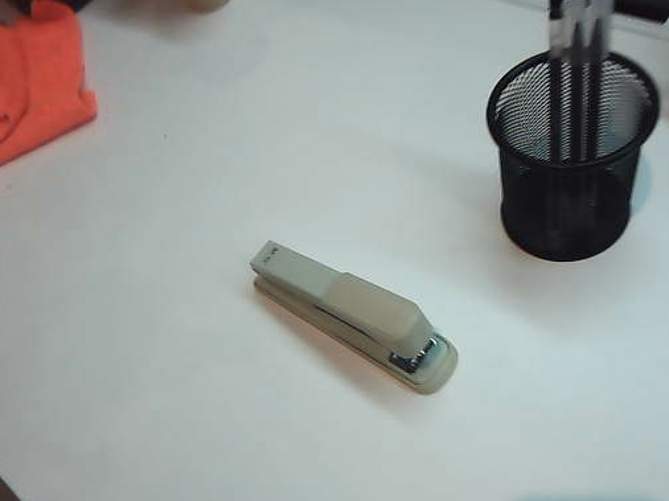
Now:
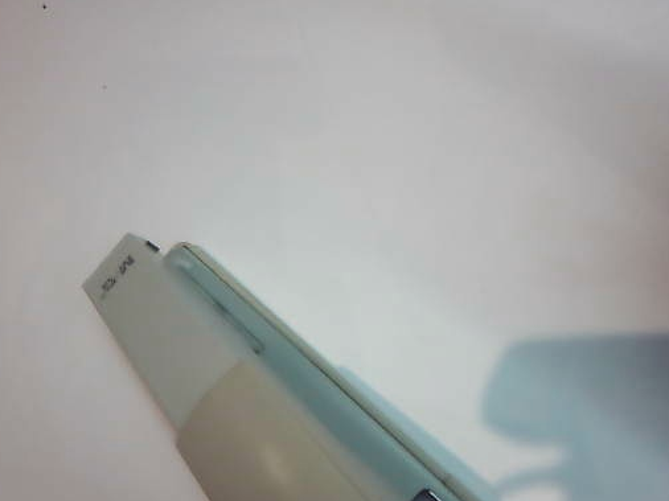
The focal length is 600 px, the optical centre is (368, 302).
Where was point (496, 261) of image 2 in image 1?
[431, 247]
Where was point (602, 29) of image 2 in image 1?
[466, 158]
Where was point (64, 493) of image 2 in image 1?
[232, 364]
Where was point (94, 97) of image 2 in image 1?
[214, 185]
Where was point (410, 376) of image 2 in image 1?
[399, 293]
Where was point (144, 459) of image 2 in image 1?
[275, 343]
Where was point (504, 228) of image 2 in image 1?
[433, 235]
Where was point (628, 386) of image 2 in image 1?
[483, 286]
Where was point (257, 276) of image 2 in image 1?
[322, 262]
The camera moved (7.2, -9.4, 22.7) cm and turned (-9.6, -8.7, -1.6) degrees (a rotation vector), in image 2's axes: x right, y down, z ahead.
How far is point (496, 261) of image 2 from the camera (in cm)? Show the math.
In image 1: (431, 247)
Lens distortion: small
Without the rotation = (431, 247) rotated by (9.6, 8.7, 1.6) degrees = (532, 143)
Disparity in y = 143 − 261 = -118 px
Pixels from centre = 143 − 302 = -159 px
Depth = (focal length × move down − pixels from centre × move ahead) ÷ disparity = (600 × (-9.4) − (-159) × 22.7) ÷ (-118) = (-5640 − (-3609.3)) ÷ (-118) = -2030.7 ÷ (-118) = 17.2 cm
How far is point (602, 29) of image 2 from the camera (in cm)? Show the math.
In image 1: (466, 158)
Lens distortion: small
Without the rotation = (466, 158) rotated by (9.6, 8.7, 1.6) degrees = (578, 42)
Disparity in x = 578 − 602 = -24 px
Pixels from centre = 578 − 368 = 210 px
Depth = (focal length × move right − pixels from centre × move ahead) ÷ disparity = (600 × 7.2 − 210 × 22.7) ÷ (-24) = (4320 − 4767) ÷ (-24) = -447 ÷ (-24) = 18.6 cm
